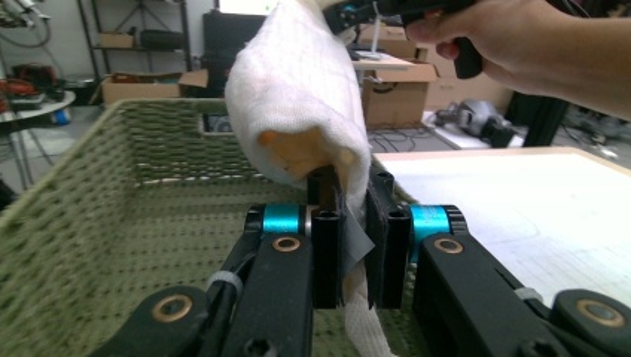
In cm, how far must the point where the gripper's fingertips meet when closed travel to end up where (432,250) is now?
4.8

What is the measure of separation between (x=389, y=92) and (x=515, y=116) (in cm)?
135.9

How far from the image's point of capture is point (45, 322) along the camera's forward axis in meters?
0.211

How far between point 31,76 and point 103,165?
307.0cm

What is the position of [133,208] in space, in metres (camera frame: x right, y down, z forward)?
(-0.215, 0.038, 0.380)

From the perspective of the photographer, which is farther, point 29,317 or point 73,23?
point 73,23

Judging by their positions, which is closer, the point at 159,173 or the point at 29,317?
the point at 29,317

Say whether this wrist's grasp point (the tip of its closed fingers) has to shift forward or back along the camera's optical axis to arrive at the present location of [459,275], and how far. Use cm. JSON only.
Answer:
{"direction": "back", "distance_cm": 5.2}

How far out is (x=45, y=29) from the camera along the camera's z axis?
8.223ft

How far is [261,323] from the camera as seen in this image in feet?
0.161

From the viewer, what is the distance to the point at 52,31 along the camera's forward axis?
2.531 m

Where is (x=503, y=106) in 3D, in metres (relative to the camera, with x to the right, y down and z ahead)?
(1.877, -0.703, 3.173)

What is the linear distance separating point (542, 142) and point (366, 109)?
4.267ft

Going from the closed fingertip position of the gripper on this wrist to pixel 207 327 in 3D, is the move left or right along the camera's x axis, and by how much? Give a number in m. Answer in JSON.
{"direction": "left", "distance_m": 0.029}

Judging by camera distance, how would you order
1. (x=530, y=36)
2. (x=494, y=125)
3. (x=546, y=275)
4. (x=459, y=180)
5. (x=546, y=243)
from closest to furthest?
1. (x=530, y=36)
2. (x=546, y=275)
3. (x=546, y=243)
4. (x=459, y=180)
5. (x=494, y=125)

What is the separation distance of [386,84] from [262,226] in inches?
100.22

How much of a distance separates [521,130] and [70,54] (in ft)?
12.537

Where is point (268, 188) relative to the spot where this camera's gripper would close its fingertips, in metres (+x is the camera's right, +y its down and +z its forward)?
(-0.074, 0.009, 0.337)

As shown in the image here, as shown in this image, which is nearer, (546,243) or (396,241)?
(396,241)

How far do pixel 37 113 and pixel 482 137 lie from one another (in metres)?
3.195

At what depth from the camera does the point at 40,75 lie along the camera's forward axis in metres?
2.537

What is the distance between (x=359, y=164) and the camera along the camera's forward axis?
95 millimetres

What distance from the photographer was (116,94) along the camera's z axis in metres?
2.284

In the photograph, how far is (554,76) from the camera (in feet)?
0.773

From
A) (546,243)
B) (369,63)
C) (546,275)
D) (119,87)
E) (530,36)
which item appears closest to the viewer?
(530,36)

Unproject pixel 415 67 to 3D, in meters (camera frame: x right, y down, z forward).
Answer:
(0.766, -0.827, 2.422)

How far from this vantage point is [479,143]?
96.77 inches
